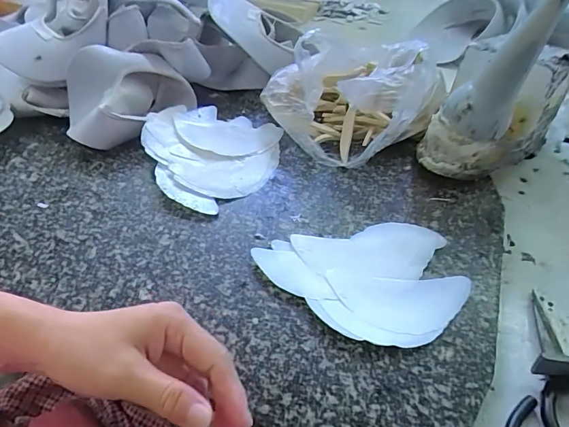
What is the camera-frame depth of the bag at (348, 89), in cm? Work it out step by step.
Edges: (259, 96), (445, 96)
Real span across the view ≈ 22.3 cm
Span in the image = 445 - 259 = 186 px
Focal length ≈ 410 px
Depth = focal length · real span / span in the image = 410 · 22.3 / 186 = 49.2 cm
